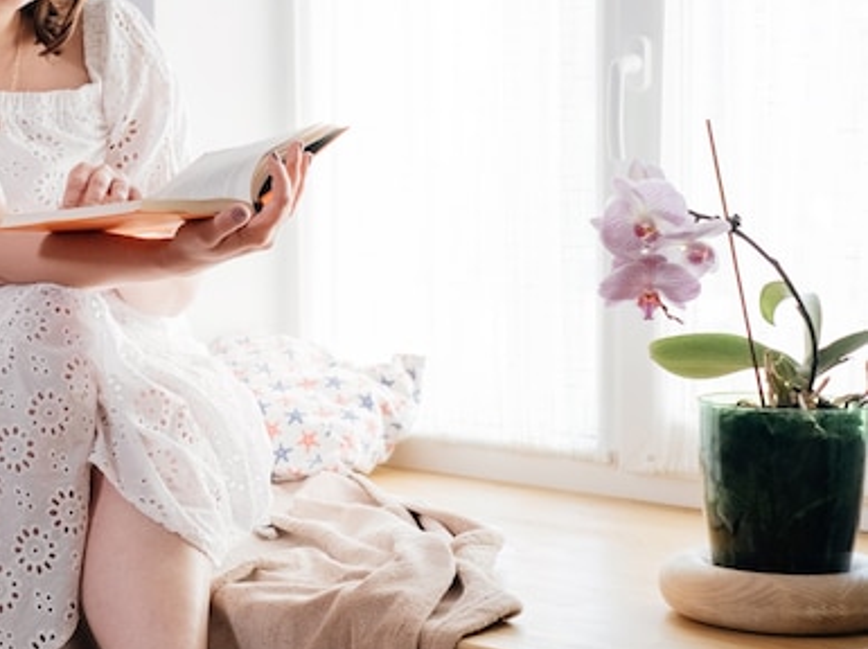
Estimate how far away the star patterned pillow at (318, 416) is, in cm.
295.7
